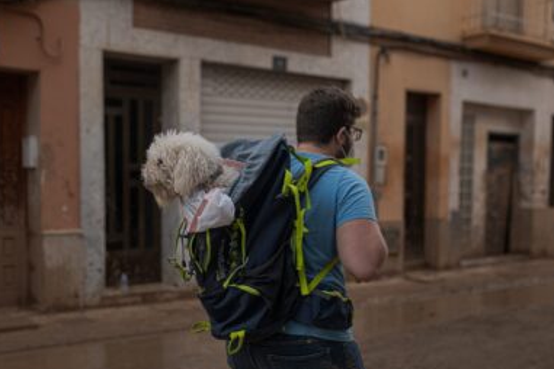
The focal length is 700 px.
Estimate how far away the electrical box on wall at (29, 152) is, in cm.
776.6
